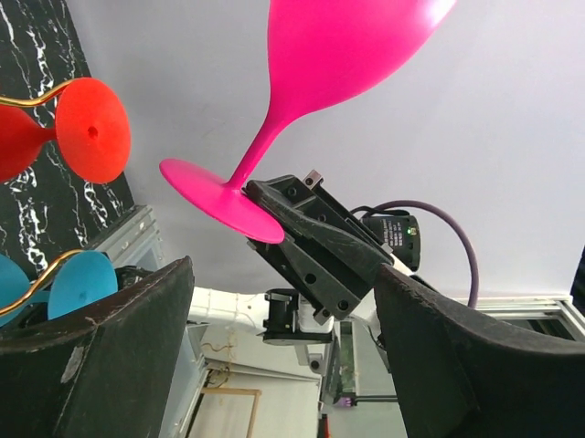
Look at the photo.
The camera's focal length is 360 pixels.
The camera sees the surface at [345, 220] at a depth of 27.2 cm.
Of the surface at [218, 264] and the surface at [253, 146], the more remote from the camera is the surface at [218, 264].
The camera sees the surface at [292, 401] at a depth of 258.8 cm.
The depth of the surface at [430, 260] is 80.3 cm.
From the viewpoint of this photo, the surface at [477, 209] is 72.6 cm away.
The estimated depth of the surface at [143, 336] from the camera is 9.8 cm.
The surface at [345, 220] lies at a distance from the surface at [430, 260] of about 60.6 cm.
